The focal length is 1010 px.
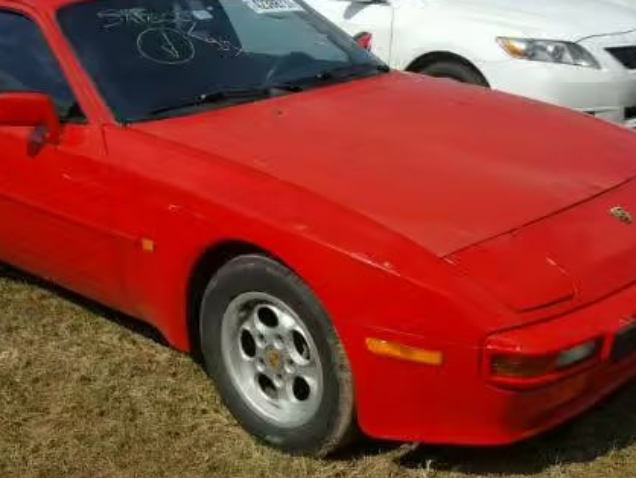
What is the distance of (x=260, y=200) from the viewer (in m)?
3.20

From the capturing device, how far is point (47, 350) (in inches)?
166

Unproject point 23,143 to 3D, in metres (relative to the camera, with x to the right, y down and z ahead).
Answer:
(-1.15, -0.37, 3.95)

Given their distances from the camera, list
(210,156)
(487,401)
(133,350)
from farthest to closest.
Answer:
(133,350) → (210,156) → (487,401)

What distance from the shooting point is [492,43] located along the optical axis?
667cm

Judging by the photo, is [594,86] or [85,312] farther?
[594,86]

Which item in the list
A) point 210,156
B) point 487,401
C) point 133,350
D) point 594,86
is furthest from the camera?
point 594,86

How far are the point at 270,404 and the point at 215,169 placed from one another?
815mm

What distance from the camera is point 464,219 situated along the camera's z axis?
3.08 meters

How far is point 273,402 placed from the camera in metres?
3.43

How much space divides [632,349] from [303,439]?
41.8 inches

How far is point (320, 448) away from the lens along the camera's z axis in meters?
3.25

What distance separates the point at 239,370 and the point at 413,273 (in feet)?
2.90

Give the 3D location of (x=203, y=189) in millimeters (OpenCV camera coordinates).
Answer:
(-380, -163, 3343)

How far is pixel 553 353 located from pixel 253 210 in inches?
40.0

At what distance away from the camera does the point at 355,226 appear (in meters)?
3.01

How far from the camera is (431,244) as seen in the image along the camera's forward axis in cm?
294

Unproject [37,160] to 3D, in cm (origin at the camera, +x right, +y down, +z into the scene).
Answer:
(-108, -30, 390)

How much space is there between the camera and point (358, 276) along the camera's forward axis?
2.91m

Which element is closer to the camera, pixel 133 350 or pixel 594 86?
pixel 133 350

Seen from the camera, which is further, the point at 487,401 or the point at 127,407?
the point at 127,407

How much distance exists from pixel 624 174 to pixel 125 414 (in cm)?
198

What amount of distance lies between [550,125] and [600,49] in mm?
2988
